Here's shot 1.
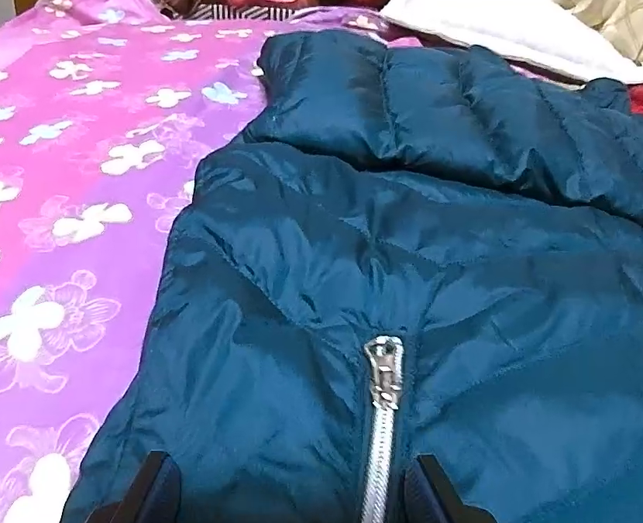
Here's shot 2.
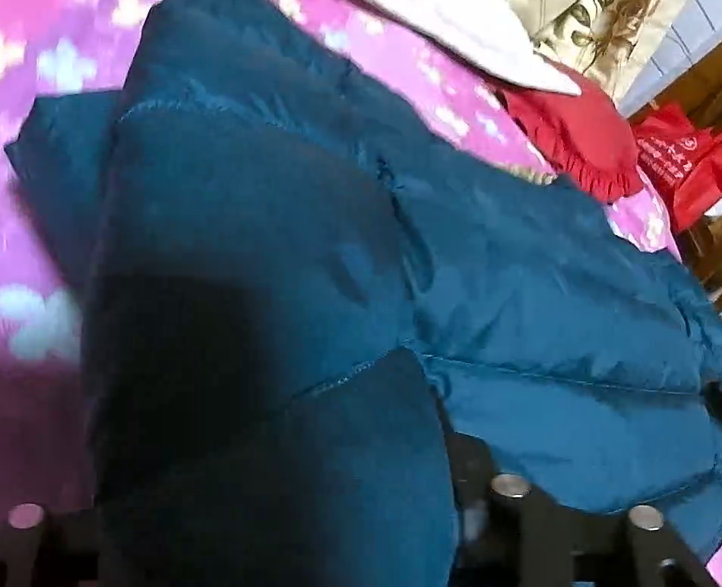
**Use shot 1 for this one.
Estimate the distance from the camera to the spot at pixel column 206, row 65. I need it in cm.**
43.1

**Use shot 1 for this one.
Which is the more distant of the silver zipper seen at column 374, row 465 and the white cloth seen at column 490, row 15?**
white cloth

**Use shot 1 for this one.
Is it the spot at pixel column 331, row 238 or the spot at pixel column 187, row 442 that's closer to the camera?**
spot at pixel column 187, row 442

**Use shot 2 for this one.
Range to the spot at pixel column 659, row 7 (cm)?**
68.5

